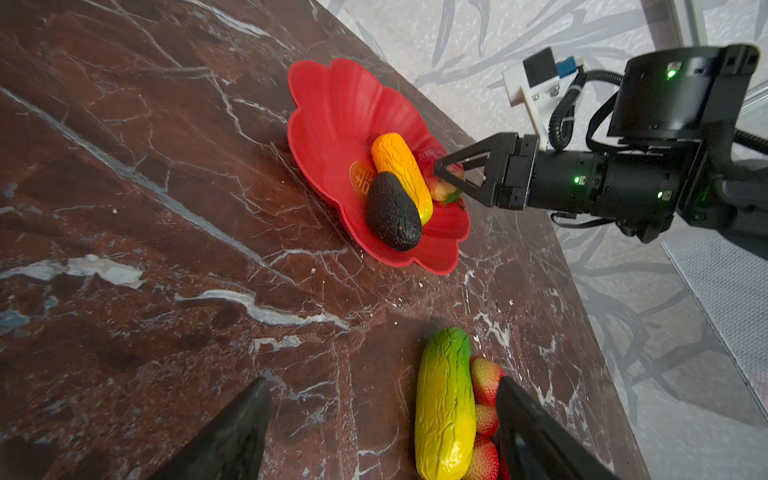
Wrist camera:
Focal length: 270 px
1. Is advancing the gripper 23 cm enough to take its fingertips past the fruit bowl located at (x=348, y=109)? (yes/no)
No
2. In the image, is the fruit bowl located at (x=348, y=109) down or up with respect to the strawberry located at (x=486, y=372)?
up
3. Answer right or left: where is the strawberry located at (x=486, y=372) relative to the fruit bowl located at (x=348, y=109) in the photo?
right
